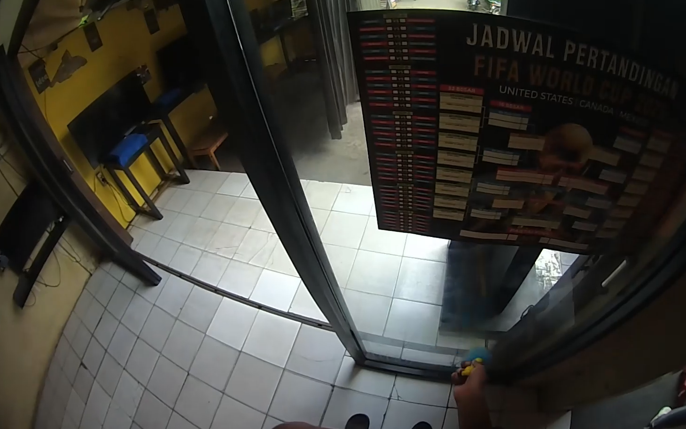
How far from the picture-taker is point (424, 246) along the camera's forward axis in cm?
197.4

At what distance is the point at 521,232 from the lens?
38.0 centimetres

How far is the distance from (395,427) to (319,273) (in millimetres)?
1093

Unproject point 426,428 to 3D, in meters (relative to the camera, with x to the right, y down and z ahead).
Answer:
(0.392, 1.055, 1.084)

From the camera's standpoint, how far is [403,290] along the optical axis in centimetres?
169.9

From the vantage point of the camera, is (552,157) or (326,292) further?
(326,292)

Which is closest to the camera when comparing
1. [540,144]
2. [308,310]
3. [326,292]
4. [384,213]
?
[540,144]

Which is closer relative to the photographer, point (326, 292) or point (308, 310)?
point (326, 292)

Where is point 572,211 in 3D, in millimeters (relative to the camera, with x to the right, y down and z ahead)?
(324, -1, 315)

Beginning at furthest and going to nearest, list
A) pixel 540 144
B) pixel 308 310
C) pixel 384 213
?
pixel 308 310
pixel 384 213
pixel 540 144

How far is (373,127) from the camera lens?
1.077 feet

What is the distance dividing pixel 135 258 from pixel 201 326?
3.016 feet

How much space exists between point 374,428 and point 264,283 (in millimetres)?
1183

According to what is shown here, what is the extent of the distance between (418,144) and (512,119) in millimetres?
116

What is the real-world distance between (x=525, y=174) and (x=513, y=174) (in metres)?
0.017

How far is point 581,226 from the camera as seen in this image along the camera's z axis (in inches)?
12.77

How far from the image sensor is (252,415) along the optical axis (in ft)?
4.080

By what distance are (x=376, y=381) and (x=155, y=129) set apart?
3.035 m

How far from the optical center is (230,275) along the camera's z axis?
1.969 meters

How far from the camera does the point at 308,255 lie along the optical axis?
606mm

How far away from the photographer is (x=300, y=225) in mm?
537

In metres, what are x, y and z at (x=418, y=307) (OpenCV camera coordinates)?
(0.448, 0.561, 1.628)
